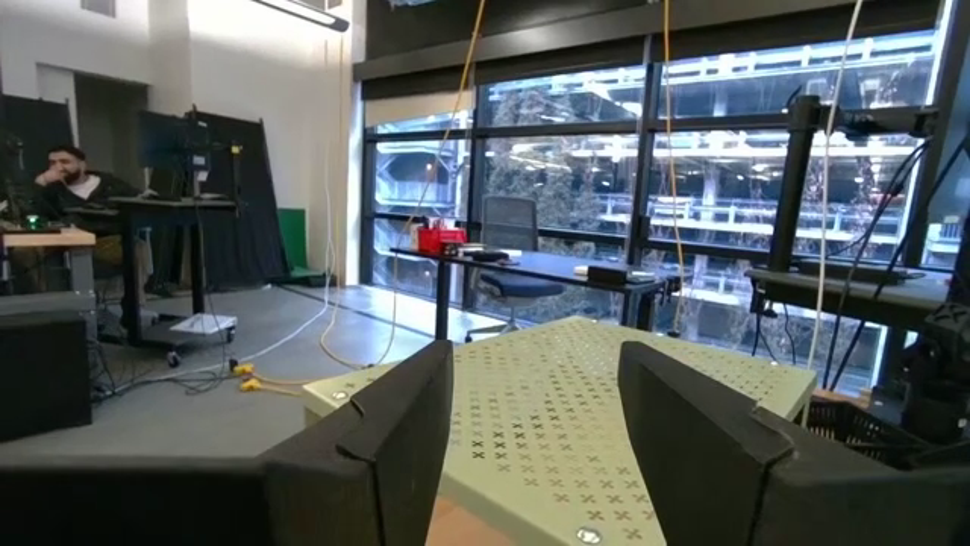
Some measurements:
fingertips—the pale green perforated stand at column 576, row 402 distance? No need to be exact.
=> 22 cm
